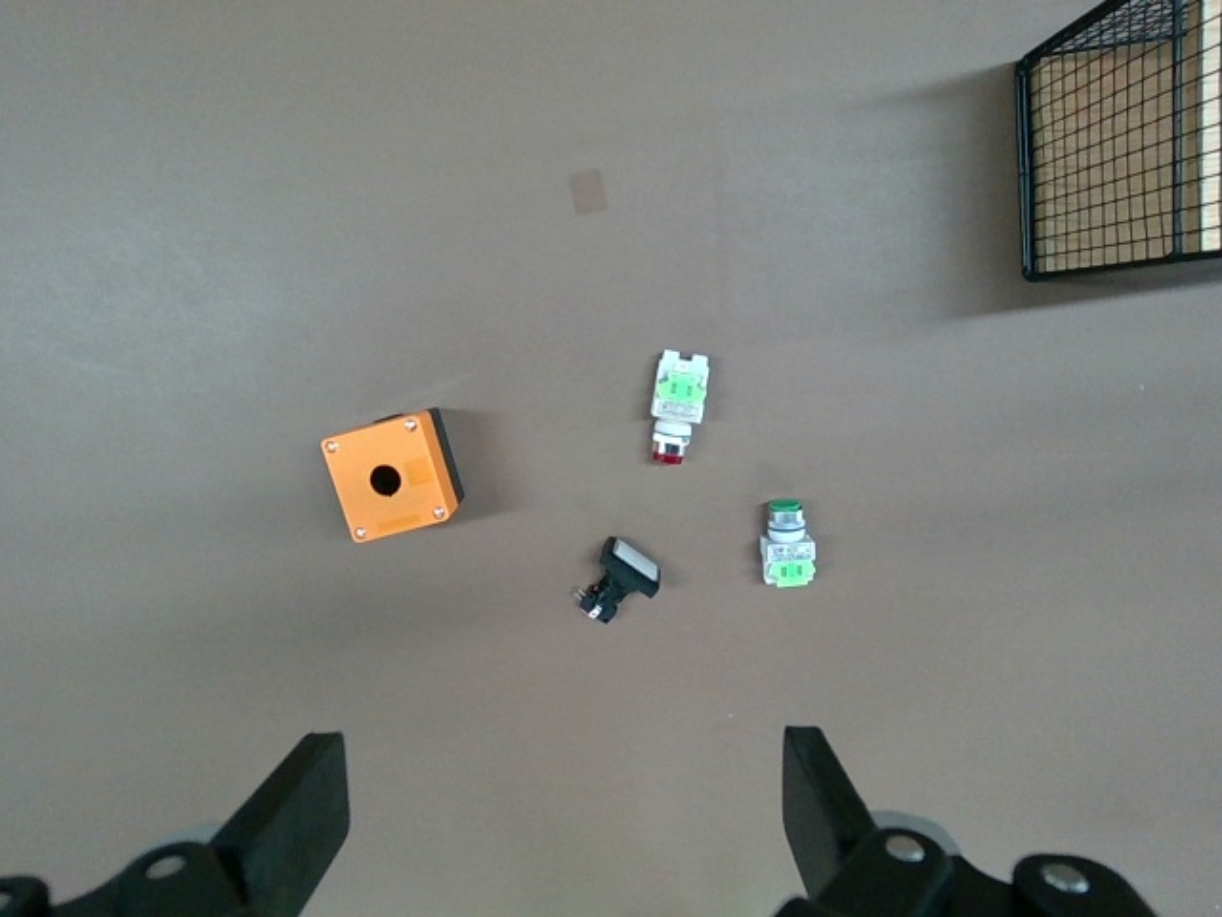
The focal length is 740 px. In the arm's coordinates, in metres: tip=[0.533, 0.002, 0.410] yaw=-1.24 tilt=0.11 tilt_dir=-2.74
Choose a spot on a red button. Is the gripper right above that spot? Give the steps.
Red button: at (674, 405)
Where the gripper would land: (599, 443)
Gap right in the picture ≈ 0.056 m
Gap up in the picture ≈ 0.031 m
Picture right, in the arm's axes = (cos(yaw), sin(yaw)) = (cos(-1.24), sin(-1.24)) = (0.325, -0.946)
Picture up, in the arm's axes = (-sin(yaw), cos(yaw)) = (0.946, 0.325)
Move = gap right · picture right + gap up · picture up = 0.056 · (0.325, -0.946) + 0.031 · (0.946, 0.325) = (0.048, -0.043) m
Target = tip + move = (0.533, 0.002) + (0.048, -0.043) = (0.581, -0.041) m
Distance to move = √(0.048² + (-0.043)²) = 0.064 m
Lined up (within 0.02 m)? 0.064 ≥ 0.02, so no
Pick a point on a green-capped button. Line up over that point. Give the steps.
Green-capped button: at (787, 543)
Where the gripper would land: (599, 443)
Gap right in the picture ≈ 0.143 m
Gap up in the picture ≈ -0.076 m
Picture right, in the arm's axes = (cos(yaw), sin(yaw)) = (cos(-1.24), sin(-1.24)) = (0.325, -0.946)
Picture up, in the arm's axes = (-sin(yaw), cos(yaw)) = (0.946, 0.325)
Move = gap right · picture right + gap up · picture up = 0.143 · (0.325, -0.946) + (-0.076) · (0.946, 0.325) = (-0.025, -0.160) m
Target = tip + move = (0.533, 0.002) + (-0.025, -0.160) = (0.508, -0.158) m
Distance to move = √((-0.025)² + (-0.160)²) = 0.162 m
Lined up before moving (within 0.02 m)? 0.162 ≥ 0.02, so no
